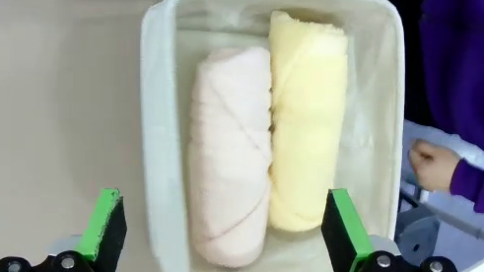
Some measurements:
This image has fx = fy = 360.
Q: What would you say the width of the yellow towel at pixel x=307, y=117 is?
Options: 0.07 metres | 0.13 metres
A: 0.07 metres
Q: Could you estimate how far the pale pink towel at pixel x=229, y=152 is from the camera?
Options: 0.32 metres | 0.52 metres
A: 0.32 metres
